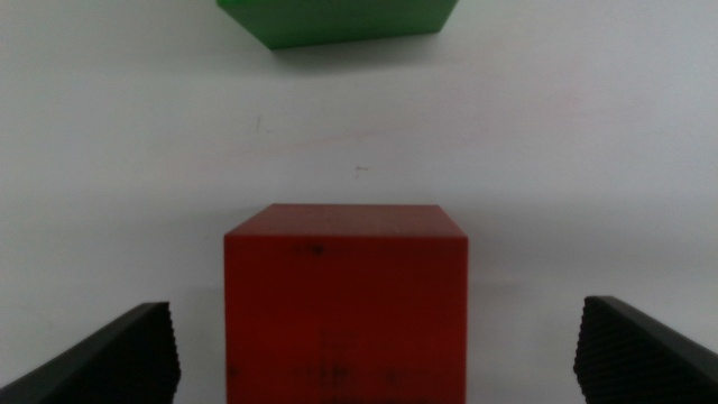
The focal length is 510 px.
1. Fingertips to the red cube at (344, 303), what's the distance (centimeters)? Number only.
3.0
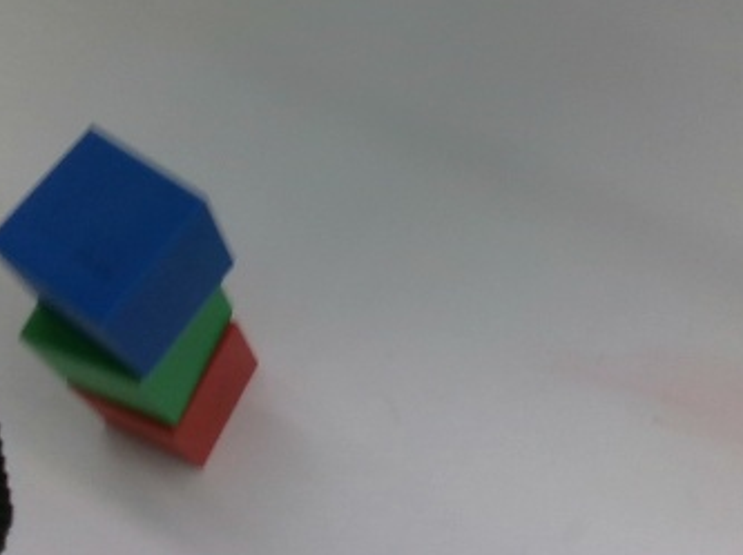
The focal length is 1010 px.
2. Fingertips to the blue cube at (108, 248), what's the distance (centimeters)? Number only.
20.1
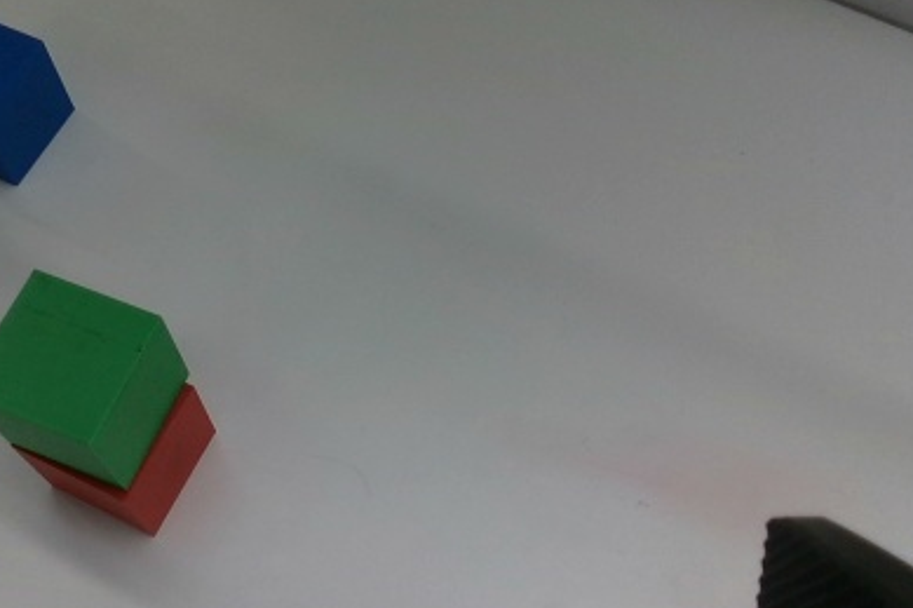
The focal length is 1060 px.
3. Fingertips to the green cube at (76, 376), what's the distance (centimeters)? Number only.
23.6
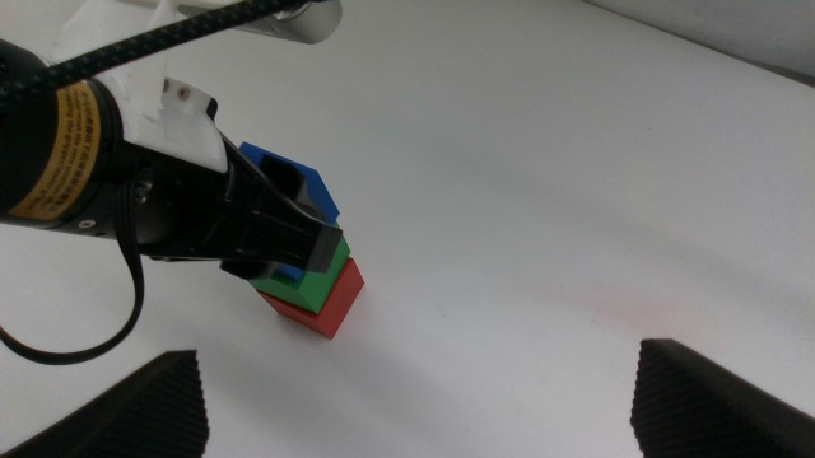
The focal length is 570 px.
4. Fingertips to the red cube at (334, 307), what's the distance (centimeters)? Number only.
28.0
